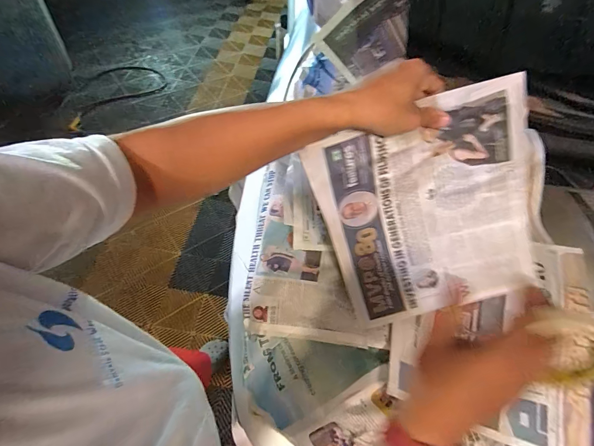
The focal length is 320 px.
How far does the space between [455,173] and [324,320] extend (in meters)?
0.29

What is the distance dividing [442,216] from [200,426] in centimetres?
44.1

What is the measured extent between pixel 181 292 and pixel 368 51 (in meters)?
1.42

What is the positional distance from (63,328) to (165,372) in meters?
0.17

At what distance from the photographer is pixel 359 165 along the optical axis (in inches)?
16.43

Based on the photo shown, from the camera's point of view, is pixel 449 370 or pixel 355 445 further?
pixel 355 445

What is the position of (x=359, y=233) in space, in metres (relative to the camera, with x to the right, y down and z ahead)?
(0.095, 0.016, 0.493)

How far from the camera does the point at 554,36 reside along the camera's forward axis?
2.259ft

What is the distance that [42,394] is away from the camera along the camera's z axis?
219mm

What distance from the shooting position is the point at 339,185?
0.44 metres

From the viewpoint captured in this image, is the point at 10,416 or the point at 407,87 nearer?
the point at 10,416

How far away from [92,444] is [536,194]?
82.8cm

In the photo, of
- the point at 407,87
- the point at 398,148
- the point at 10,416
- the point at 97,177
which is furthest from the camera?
the point at 398,148

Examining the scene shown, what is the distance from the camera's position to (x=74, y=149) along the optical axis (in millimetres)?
286

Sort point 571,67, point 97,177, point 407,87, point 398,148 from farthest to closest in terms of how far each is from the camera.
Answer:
point 571,67, point 398,148, point 407,87, point 97,177

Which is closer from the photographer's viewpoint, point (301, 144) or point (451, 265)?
point (301, 144)

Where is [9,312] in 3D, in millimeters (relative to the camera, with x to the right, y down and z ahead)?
(-206, 64, 231)

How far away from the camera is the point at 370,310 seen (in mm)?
507

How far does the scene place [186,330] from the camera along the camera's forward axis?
1.49m

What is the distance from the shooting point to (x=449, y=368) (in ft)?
0.95

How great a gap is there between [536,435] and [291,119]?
1.720 ft

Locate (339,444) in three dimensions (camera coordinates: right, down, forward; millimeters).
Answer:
(61, 316, 461)

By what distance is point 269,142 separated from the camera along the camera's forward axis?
35.1cm
